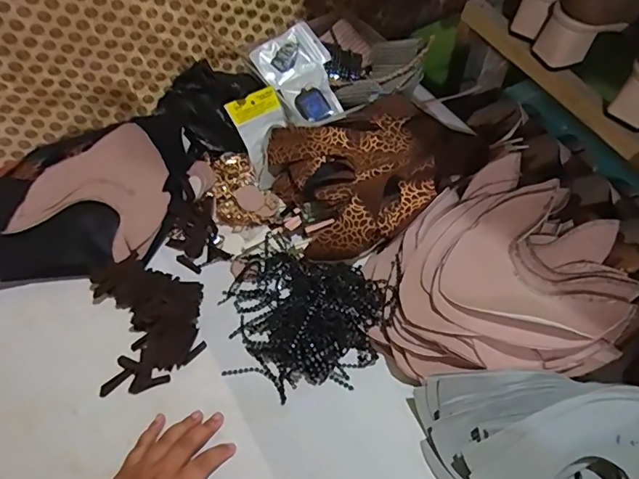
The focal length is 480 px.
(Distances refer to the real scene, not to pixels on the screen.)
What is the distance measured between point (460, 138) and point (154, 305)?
0.436 m

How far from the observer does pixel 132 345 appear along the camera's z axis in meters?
0.513

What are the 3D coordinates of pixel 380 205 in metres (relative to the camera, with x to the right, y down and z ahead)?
(0.068, -0.039, 0.545)

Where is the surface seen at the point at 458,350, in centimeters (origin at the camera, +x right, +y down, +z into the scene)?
(13.5, 10.8, 47.0)

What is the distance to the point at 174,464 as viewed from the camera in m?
0.431

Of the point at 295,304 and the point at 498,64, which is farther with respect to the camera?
the point at 498,64

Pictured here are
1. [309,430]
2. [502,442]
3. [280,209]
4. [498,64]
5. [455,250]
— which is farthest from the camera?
[498,64]

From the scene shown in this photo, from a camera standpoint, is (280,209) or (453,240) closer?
(453,240)

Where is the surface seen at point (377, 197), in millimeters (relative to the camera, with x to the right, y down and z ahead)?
(65, -47, 546)

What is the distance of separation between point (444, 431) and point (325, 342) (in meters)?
0.141

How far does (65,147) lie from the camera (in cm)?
65.9

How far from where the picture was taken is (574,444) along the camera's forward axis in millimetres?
419

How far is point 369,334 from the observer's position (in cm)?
51.0

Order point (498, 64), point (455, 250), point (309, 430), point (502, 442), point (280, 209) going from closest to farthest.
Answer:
point (502, 442)
point (309, 430)
point (455, 250)
point (280, 209)
point (498, 64)

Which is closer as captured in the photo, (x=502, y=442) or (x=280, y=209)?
(x=502, y=442)

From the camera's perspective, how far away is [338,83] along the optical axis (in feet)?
2.232

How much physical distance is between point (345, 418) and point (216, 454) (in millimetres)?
128

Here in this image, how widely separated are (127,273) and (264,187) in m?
0.192

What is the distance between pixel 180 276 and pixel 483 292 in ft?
1.107

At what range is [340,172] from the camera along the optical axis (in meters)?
0.566

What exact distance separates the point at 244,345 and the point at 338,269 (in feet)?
0.450

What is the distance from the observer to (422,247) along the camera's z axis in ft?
1.780

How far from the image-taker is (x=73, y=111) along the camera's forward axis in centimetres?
74.8
